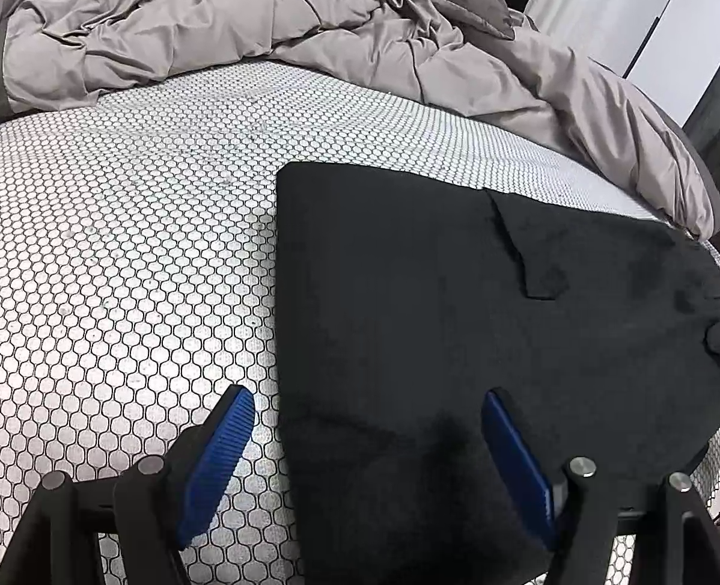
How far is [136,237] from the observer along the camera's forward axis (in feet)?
0.678

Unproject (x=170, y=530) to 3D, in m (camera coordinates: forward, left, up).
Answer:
(0.060, 0.040, -0.050)

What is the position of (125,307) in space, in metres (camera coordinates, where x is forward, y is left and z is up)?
(0.173, 0.127, -0.008)

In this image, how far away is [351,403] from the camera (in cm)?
15.2

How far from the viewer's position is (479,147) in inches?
19.01

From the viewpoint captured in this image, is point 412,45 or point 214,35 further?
point 412,45

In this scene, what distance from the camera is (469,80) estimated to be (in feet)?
1.879

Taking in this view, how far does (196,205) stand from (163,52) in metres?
0.320

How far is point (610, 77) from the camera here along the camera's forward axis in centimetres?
57.9

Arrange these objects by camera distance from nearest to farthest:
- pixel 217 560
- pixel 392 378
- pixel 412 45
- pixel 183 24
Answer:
pixel 217 560
pixel 392 378
pixel 183 24
pixel 412 45

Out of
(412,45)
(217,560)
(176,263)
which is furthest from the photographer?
(412,45)

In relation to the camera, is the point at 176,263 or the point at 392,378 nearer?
the point at 392,378

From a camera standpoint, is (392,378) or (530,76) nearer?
(392,378)

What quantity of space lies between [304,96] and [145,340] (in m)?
0.375

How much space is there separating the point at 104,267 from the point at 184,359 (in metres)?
0.084

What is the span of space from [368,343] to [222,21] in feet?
1.698

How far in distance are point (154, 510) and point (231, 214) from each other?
0.212 m

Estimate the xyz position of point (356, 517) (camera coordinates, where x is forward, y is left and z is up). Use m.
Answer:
(0.124, 0.002, -0.085)

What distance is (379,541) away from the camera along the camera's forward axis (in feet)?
0.388

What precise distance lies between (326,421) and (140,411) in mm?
85

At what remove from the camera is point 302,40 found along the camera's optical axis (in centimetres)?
50.1

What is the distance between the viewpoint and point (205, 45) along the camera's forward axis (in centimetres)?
40.3

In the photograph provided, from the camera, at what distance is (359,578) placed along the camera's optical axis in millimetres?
107
